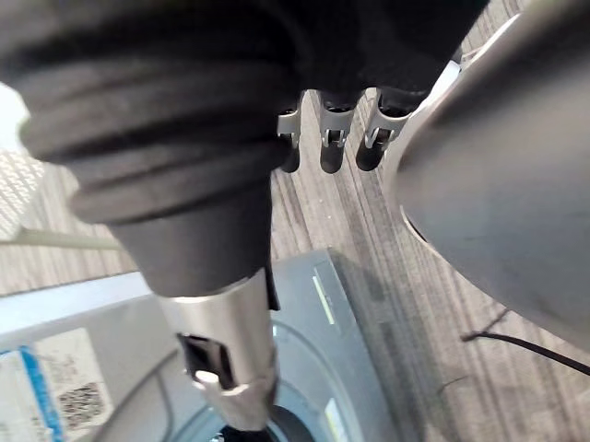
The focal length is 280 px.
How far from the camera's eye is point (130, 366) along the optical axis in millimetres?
189

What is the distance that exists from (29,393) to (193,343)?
0.492 feet

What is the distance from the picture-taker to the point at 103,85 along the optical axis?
0.040m

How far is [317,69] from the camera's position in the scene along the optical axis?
0.068m

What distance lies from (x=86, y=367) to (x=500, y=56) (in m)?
0.247

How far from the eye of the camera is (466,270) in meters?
0.152

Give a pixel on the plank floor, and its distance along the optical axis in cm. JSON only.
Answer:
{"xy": [432, 312], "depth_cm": 55.6}

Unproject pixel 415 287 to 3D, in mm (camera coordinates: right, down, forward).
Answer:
(259, 115, 566)

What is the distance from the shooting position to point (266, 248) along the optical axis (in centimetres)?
6.5

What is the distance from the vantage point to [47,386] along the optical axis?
0.150m

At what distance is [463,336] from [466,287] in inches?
3.78

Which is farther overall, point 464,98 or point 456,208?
point 456,208

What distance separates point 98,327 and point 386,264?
0.524 m

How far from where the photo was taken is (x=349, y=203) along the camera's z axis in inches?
24.09

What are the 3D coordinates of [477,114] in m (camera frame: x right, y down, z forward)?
(0.069, -0.042, 0.101)

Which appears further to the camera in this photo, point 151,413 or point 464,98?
point 151,413

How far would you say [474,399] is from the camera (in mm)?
536

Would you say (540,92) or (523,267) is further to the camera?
(523,267)
